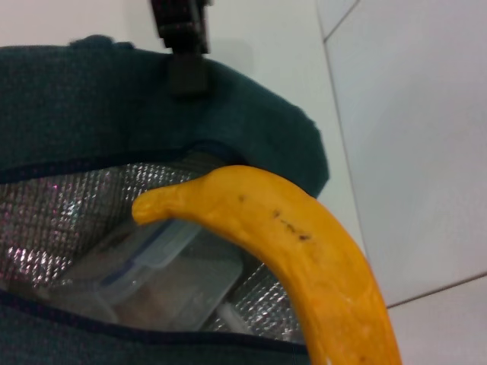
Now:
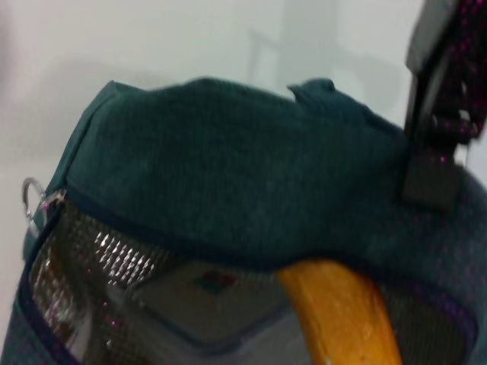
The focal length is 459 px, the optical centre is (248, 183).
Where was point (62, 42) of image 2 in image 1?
out of view
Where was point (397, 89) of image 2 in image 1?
[255, 57]
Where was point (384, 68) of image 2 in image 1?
[238, 43]
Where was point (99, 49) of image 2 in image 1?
out of view
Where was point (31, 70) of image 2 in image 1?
out of view
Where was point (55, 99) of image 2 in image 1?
out of view
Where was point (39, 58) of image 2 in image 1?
out of view
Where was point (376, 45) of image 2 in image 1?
[224, 26]
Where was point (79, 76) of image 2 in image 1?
out of view
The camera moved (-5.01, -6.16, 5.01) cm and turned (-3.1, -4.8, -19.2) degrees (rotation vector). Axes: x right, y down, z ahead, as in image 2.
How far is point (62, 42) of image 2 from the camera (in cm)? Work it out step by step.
Match in image 1: out of view, so can't triangulate
Depth ≈ 34.0 cm
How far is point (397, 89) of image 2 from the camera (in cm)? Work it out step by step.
Match in image 1: (255, 57)
Lens distortion: small
With the camera's turn undone = (255, 57) rotated by (3.1, 4.8, 19.2) degrees = (340, 45)
Parallax in x = 340 - 397 = -57 px
Pixels from centre = 340 - 248 = 92 px
Depth = (focal length · move right - pixels from centre · move ahead) / parallax = (459 · (-5.01) - 92 · 5.01) / (-57) = (-2299.59 - 460.92) / (-57) = -2760.51 / (-57) = 48.4 cm
